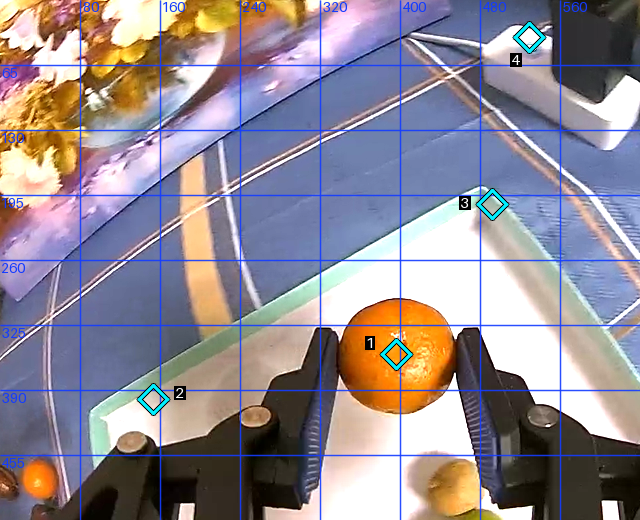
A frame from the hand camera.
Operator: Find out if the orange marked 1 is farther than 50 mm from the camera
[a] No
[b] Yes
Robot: [b] Yes
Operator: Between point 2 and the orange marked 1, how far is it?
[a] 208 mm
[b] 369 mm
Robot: [a] 208 mm
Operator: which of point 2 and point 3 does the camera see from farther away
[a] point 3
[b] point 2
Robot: [b] point 2
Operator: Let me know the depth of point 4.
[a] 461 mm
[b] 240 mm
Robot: [b] 240 mm
